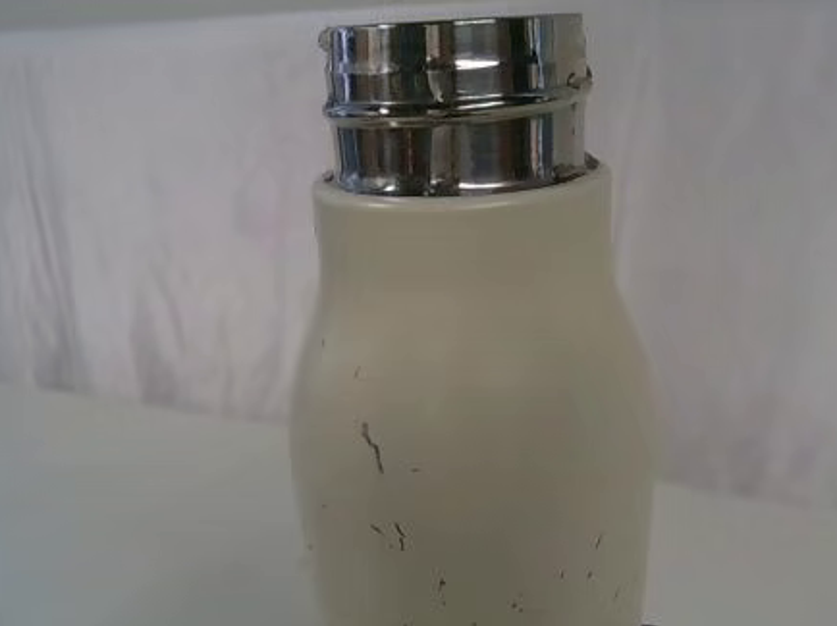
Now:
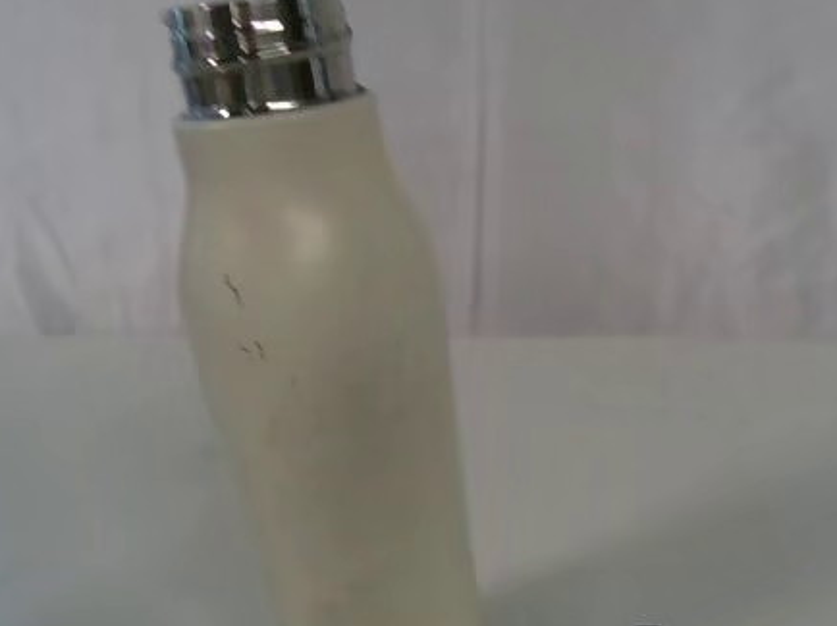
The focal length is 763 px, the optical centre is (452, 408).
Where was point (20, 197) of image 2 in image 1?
[149, 267]
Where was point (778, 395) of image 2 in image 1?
out of view
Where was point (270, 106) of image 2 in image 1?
moved
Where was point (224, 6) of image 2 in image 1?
moved
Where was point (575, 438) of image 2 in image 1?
[686, 612]
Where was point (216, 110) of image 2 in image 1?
moved
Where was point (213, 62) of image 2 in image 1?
moved
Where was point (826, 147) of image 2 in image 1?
out of view
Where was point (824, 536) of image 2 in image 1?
out of view
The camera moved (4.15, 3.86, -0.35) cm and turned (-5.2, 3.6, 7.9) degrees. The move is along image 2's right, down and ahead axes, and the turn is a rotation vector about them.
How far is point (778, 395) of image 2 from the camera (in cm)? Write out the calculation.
Match in image 1: out of view, so can't triangulate
Depth ~ 43.4 cm
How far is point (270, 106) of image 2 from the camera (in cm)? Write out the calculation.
Match in image 1: it moved, so can't triangulate
Depth ~ 16.0 cm
